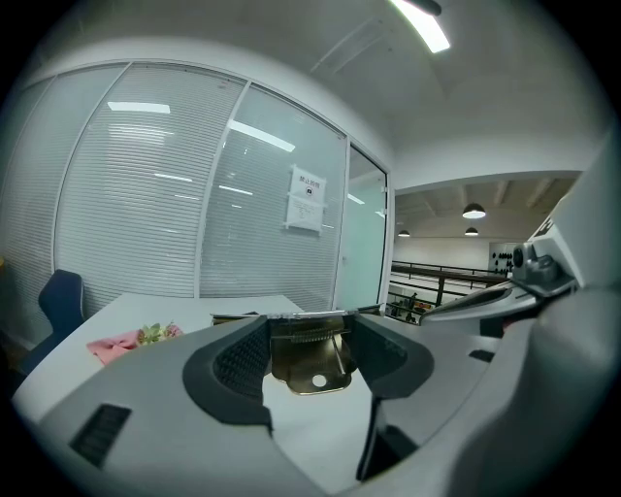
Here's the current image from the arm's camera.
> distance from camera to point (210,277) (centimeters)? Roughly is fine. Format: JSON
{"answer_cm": 77}
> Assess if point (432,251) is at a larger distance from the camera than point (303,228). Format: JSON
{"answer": true}
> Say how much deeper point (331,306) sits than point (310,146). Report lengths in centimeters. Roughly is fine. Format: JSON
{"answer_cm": 22}
